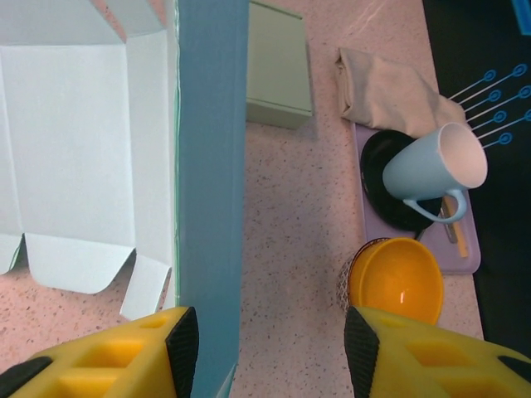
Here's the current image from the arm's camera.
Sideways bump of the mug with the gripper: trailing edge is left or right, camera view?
left

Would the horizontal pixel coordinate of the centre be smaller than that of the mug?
yes

